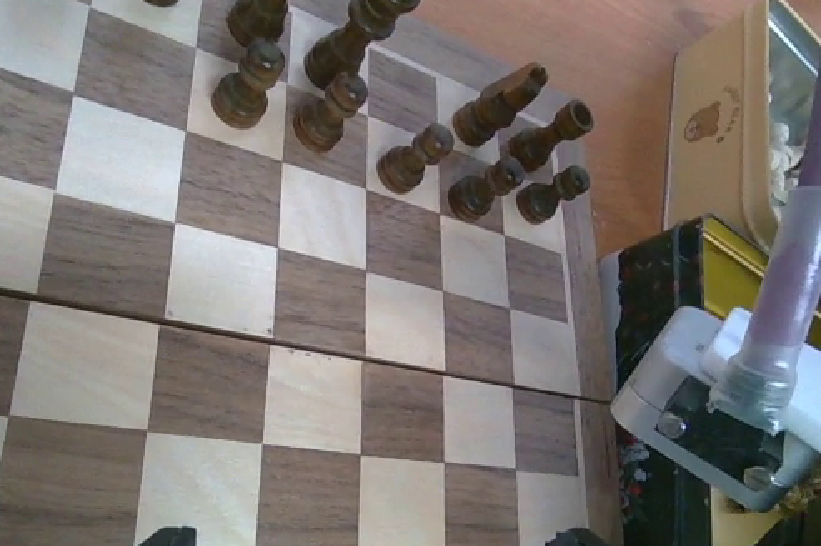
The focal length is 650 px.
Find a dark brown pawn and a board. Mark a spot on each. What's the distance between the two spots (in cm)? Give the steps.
Dark brown pawn: pixel (240, 97), depth ≈ 18.9 cm
Board: pixel (132, 315), depth ≈ 16.6 cm
Gap across the image ≈ 6.8 cm
Depth gap = 18.9 - 16.6 = 2.3 cm
Total distance = √(gap across the image² + depth gap²) = √(6.8² + 2.3²) = 7.2 cm
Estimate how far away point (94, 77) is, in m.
0.177
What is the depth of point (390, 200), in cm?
22.2
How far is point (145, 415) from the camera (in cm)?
16.1
